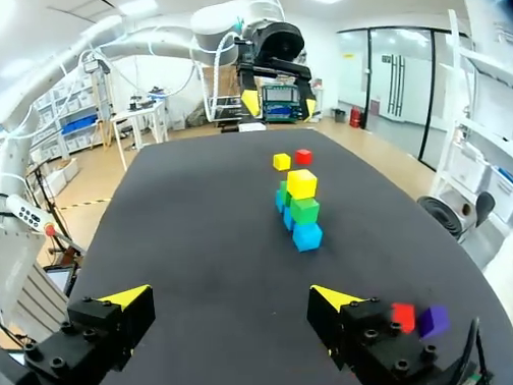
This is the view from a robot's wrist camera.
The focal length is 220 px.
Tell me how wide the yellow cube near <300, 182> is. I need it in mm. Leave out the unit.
40
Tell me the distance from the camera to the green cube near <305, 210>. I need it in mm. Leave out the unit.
274
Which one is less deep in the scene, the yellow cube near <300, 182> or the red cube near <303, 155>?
yellow cube
